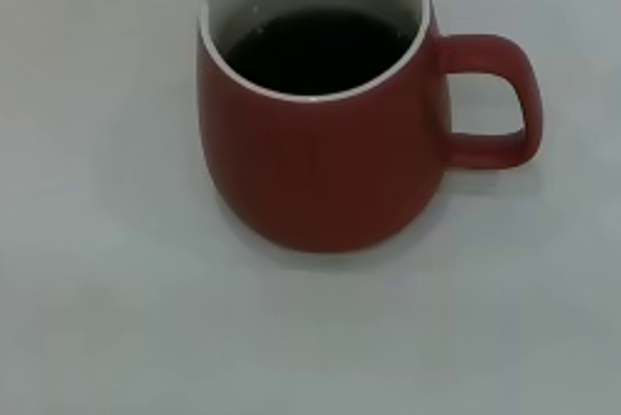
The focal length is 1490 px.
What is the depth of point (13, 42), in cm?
63.9
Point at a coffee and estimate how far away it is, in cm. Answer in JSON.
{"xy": [305, 52], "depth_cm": 55.9}
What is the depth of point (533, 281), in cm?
57.5
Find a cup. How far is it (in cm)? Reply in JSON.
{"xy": [325, 173], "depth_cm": 53.2}
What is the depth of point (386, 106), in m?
0.512
